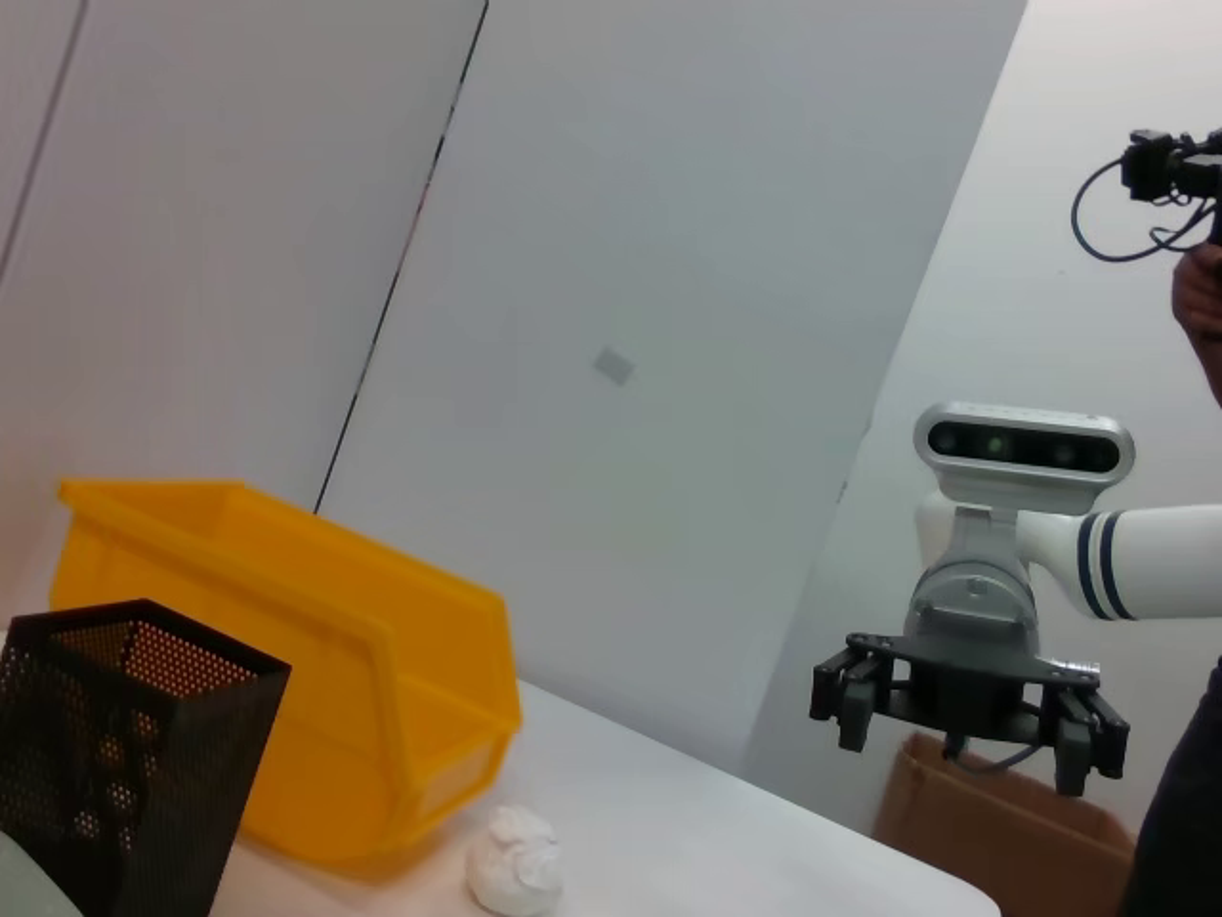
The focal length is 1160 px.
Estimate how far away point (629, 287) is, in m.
0.909
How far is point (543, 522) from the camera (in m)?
0.927
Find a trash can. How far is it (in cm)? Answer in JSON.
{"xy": [188, 774], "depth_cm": 39.6}
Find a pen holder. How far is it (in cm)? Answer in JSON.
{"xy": [125, 765], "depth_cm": 38.0}
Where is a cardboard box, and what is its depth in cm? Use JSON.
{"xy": [1011, 830], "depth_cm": 225.7}
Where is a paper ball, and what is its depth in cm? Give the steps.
Position in the image: (514, 860)
Edge pixels: (468, 861), (560, 861)
Span in the image = 560 - 468 = 92 px
Real span ~ 4.3 cm
Distance = focal length * real span / span in the image = 1160 * 4.3 / 92 = 54.2 cm
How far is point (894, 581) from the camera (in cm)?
243.8
